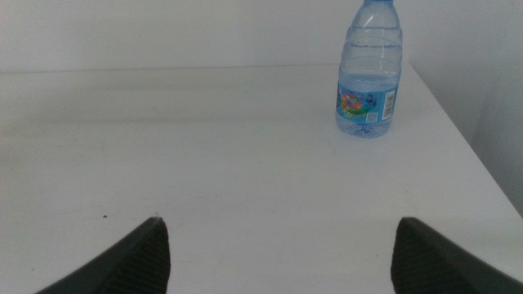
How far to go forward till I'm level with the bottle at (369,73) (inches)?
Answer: 12 inches
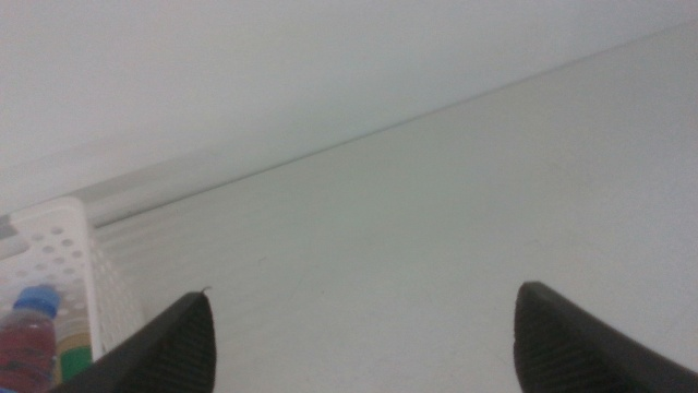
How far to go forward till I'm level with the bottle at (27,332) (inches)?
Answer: 9 inches
